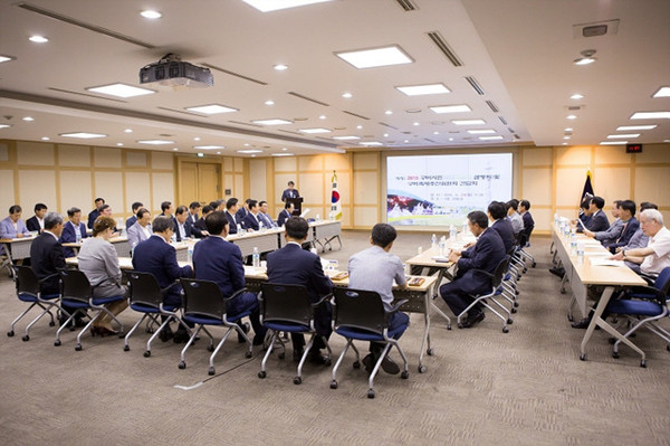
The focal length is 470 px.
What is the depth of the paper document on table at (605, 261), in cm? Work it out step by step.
Opposite edges: (590, 261), (624, 263)
Real span ≈ 37.1 cm
Span in pixels = √((624 − 590)² + (263 − 261)²) = 34 px
Depth = focal length × real span ÷ span in pixels = 470 × 37.1 ÷ 34 = 512.9 cm
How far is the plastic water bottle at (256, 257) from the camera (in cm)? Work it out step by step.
Opposite edges: (256, 246), (256, 267)
Real span ≈ 24.1 cm
Span in pixels = 267 − 246 = 21 px
Depth = focal length × real span ÷ span in pixels = 470 × 24.1 ÷ 21 = 539.4 cm
